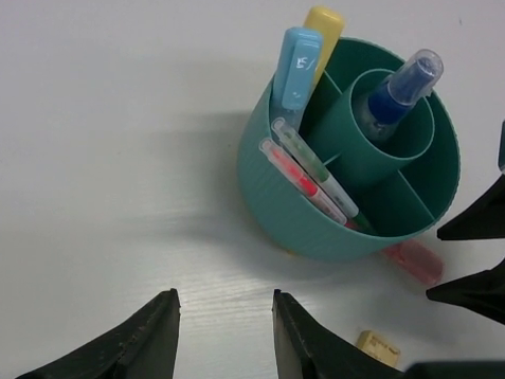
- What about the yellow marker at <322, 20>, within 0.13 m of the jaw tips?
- No.
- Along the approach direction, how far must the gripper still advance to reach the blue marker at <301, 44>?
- 0.160 m.
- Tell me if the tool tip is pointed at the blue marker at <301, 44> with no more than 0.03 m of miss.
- No.
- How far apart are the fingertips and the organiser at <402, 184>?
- 0.181 m.
